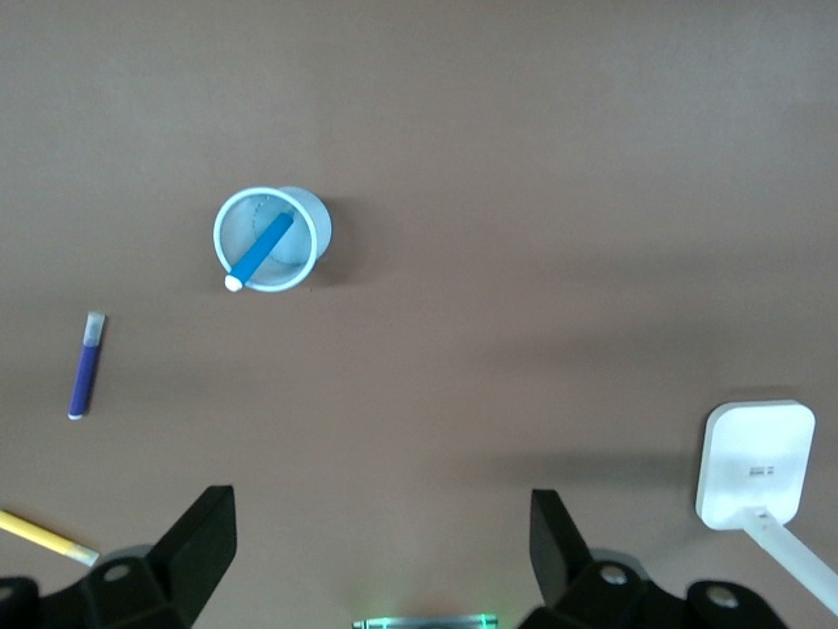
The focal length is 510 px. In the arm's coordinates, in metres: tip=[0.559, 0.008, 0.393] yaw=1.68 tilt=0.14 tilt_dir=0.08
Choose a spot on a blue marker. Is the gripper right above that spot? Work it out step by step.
Blue marker: at (245, 267)
Going straight down, the gripper lands at: (409, 278)
Offset right in the image ~ -0.138 m
Offset up in the image ~ 0.031 m
Image right, in the arm's axes = (cos(yaw), sin(yaw)) = (cos(1.68), sin(1.68)) = (-0.109, 0.994)
Image up, in the arm's axes = (-sin(yaw), cos(yaw)) = (-0.994, -0.109)
Move = offset right * image right + offset up * image up = -0.138 * (-0.109, 0.994) + 0.031 * (-0.994, -0.109) = (-0.016, -0.141) m
Target = tip + move = (0.559, 0.008) + (-0.016, -0.141) = (0.543, -0.133) m
Length of the move = sqrt((-0.016)**2 + (-0.141)**2) = 0.142 m
Lined up (within 0.02 m)? 0.142 >= 0.02, so no
